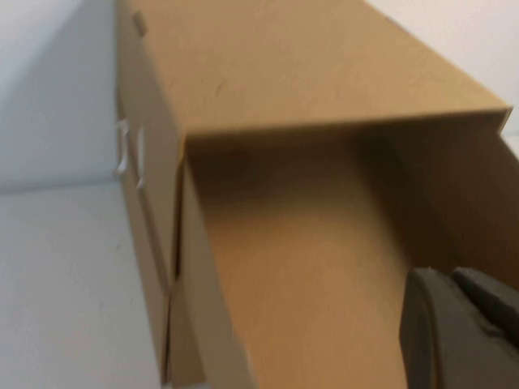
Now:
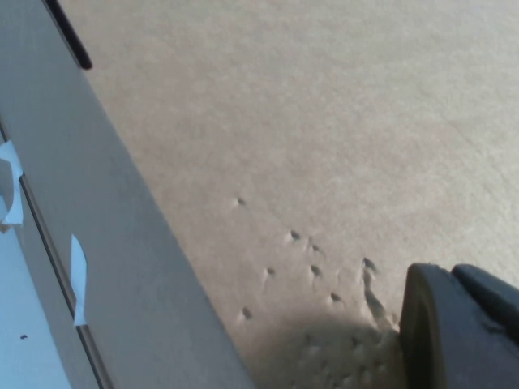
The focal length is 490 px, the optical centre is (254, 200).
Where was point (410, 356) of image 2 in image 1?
on the gripper
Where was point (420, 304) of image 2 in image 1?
on the gripper
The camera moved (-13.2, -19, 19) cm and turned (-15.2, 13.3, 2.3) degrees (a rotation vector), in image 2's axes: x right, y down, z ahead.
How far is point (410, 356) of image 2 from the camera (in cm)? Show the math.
Match in image 1: it moves with the camera, so can't triangulate
Depth by eye ≈ 10.9 cm
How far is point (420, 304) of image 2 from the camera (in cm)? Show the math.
Match in image 1: it moves with the camera, so can't triangulate
Depth by eye ≈ 10.3 cm
